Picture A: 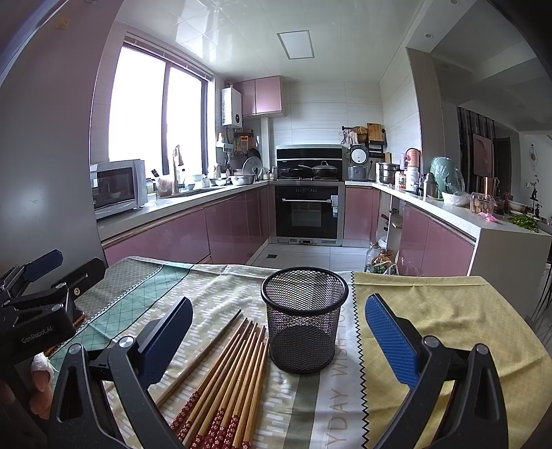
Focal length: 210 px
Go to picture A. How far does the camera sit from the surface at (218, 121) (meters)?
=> 2.25
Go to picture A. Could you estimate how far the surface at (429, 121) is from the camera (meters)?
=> 1.26
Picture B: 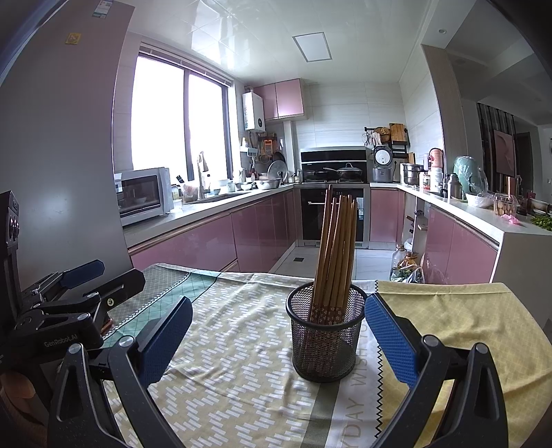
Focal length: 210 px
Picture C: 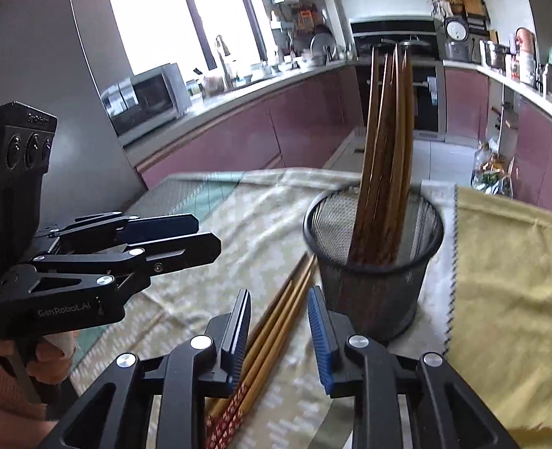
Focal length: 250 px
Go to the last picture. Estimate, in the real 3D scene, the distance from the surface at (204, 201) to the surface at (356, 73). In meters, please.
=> 2.20
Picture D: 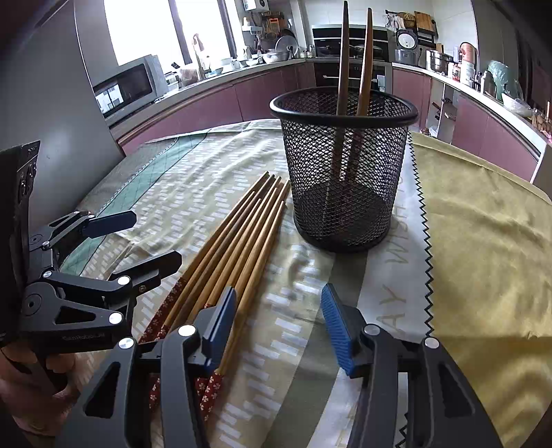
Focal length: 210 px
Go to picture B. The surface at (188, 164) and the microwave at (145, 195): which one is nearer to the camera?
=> microwave at (145, 195)
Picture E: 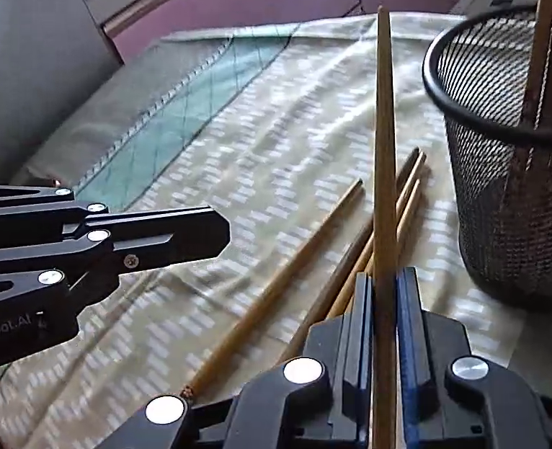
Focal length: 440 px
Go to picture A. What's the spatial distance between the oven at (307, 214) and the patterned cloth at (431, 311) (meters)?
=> 2.28
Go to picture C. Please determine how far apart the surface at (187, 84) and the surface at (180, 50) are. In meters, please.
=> 0.34
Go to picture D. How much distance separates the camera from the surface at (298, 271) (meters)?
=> 0.14
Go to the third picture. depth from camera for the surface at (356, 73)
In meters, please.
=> 1.93
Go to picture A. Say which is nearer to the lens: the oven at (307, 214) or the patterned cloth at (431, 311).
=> patterned cloth
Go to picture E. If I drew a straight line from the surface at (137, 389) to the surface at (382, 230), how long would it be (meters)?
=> 0.16
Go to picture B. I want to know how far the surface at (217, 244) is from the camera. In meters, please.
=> 1.17
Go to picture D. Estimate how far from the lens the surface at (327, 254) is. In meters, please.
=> 0.15
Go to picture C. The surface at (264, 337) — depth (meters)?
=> 0.20
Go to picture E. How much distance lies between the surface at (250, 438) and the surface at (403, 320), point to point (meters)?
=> 0.05
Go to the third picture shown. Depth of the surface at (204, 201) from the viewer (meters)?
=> 0.43
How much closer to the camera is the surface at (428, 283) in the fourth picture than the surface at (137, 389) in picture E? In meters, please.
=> 0.10
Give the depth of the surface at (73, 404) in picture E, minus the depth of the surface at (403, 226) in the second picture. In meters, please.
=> -1.78
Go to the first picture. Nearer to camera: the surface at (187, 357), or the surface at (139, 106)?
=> surface at (187, 357)
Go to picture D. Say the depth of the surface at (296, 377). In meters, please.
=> 0.10
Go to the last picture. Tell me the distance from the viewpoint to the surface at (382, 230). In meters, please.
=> 0.12
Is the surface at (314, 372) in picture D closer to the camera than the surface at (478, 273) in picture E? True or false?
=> True
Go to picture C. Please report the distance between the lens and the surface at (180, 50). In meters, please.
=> 1.32
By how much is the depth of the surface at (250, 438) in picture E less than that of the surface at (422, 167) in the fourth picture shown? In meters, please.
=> 0.13
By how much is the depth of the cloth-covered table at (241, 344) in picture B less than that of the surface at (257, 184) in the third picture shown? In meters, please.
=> 0.13
